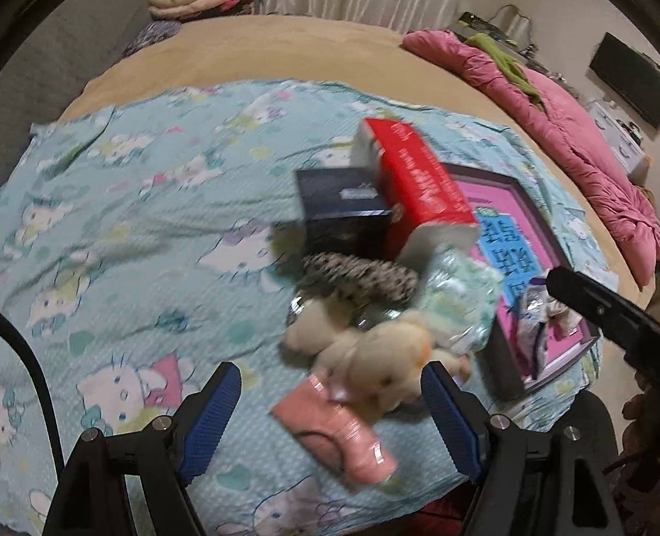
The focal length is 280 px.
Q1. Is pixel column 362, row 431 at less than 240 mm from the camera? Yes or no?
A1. yes

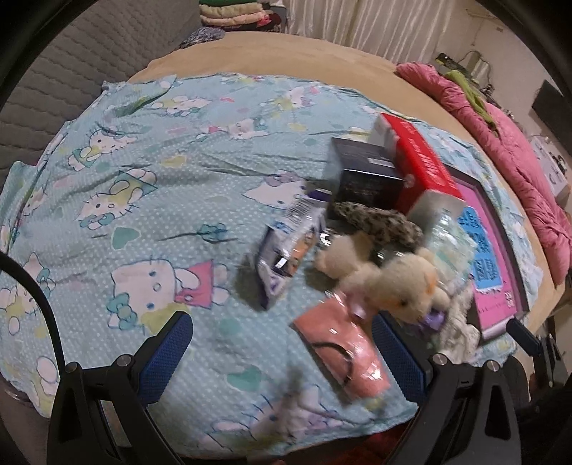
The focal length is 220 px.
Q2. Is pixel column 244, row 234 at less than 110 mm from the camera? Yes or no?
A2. no

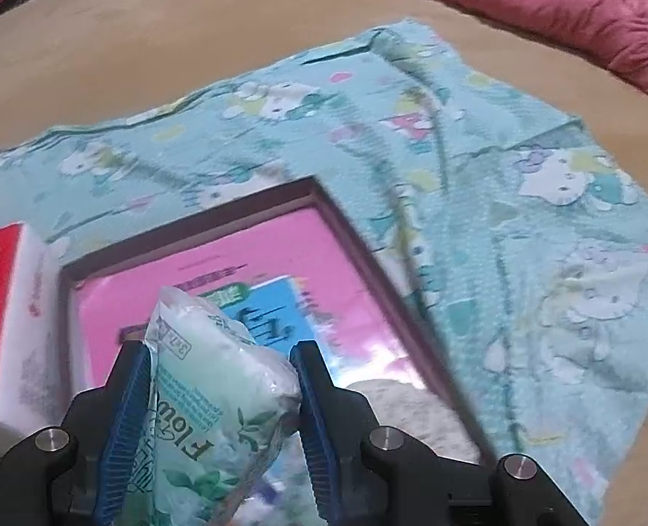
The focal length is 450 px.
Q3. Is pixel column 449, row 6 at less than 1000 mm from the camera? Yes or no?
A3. yes

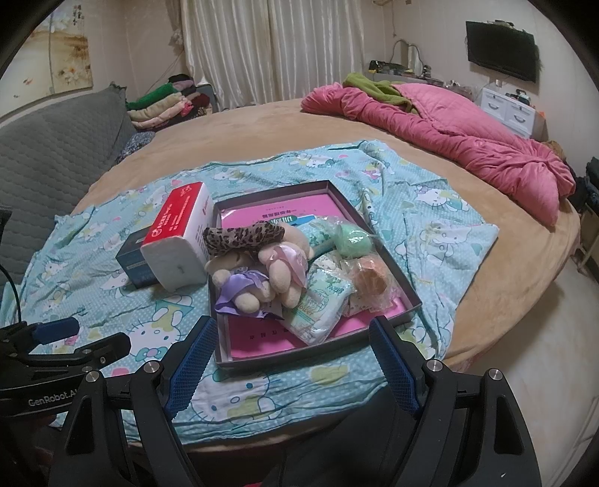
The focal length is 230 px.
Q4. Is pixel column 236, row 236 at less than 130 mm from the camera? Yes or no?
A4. no

